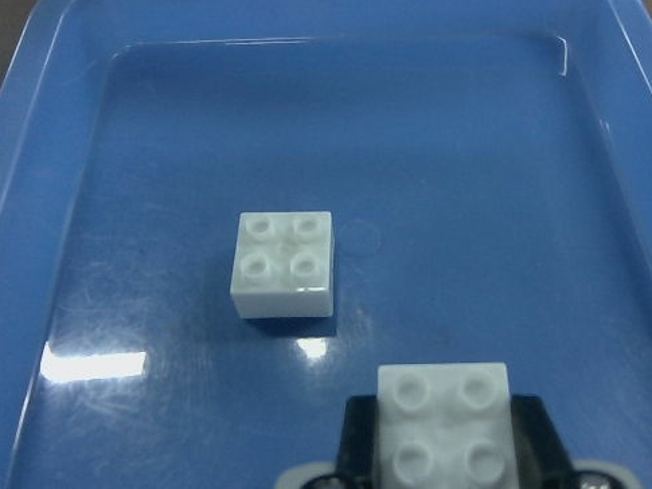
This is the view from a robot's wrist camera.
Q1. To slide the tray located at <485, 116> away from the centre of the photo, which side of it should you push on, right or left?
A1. left

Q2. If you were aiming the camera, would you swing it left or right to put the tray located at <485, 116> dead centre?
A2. right

